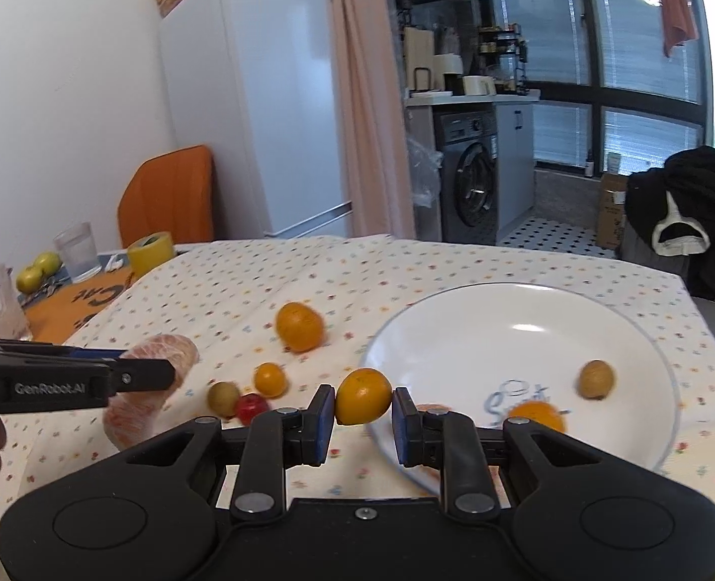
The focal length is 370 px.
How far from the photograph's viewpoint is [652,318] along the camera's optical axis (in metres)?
0.280

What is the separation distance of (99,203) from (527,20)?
9.424 feet

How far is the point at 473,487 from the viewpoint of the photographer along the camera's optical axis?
6.0cm

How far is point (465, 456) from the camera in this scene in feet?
0.235

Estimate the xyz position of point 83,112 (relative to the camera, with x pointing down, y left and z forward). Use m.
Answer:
(-0.639, 0.970, 0.950)

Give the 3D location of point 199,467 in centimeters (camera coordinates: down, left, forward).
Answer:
(3.7, 3.3, 6.7)

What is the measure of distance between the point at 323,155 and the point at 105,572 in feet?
3.911

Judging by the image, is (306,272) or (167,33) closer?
(306,272)

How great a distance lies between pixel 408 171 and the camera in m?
1.306

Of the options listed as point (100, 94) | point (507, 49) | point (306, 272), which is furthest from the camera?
point (507, 49)

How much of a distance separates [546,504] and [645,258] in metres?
1.156

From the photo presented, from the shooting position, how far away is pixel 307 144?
1071 millimetres

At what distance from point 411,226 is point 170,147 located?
38.92 inches

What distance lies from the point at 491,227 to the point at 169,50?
1.835m

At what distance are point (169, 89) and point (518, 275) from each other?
1353mm

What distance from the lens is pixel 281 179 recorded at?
1.040 metres

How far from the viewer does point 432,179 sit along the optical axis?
1.486 meters

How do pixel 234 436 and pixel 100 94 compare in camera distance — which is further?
pixel 100 94

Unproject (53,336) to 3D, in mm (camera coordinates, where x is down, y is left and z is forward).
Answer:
(62, 448, 414)

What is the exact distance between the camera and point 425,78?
4.980 feet

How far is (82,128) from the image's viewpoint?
0.967 m

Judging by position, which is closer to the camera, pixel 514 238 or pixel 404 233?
pixel 404 233

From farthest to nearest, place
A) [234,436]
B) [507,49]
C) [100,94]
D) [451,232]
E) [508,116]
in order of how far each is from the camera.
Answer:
1. [507,49]
2. [508,116]
3. [451,232]
4. [100,94]
5. [234,436]
